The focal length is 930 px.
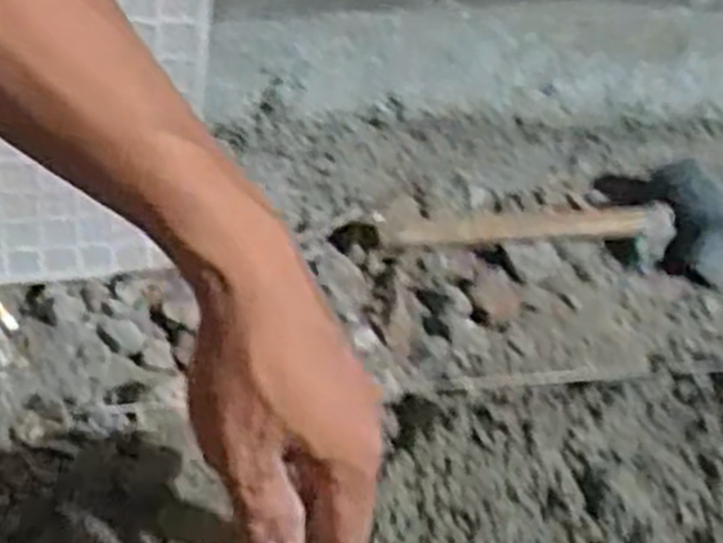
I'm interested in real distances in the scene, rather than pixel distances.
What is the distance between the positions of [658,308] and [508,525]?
28.3 centimetres

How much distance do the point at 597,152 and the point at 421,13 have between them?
0.24 metres

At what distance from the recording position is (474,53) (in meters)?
0.67

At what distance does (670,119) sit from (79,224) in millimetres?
477

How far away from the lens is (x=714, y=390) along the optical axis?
1.986 ft

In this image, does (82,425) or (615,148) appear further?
(615,148)

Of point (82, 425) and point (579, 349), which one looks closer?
point (82, 425)

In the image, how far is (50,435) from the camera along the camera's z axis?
56.7cm

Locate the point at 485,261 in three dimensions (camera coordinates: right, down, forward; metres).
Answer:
(0.095, -0.008, 0.721)

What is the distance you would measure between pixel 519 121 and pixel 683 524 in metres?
0.33

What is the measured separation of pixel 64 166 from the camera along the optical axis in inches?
12.60

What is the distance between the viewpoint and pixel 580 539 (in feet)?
1.67

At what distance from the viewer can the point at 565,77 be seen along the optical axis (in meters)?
0.71

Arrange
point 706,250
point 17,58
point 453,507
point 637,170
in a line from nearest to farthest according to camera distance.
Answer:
point 17,58, point 453,507, point 706,250, point 637,170

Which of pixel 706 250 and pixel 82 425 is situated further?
pixel 706 250

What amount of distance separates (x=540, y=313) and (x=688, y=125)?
231mm

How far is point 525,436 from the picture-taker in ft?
1.80

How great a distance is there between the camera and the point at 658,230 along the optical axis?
28.69 inches

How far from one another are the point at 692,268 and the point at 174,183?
1.747ft

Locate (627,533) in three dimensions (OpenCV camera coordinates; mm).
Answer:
(141, 139, 509)

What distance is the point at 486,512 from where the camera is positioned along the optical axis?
1.693ft

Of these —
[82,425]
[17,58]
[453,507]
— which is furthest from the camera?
[82,425]

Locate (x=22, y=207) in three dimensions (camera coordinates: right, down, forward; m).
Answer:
(-0.220, -0.041, 0.595)
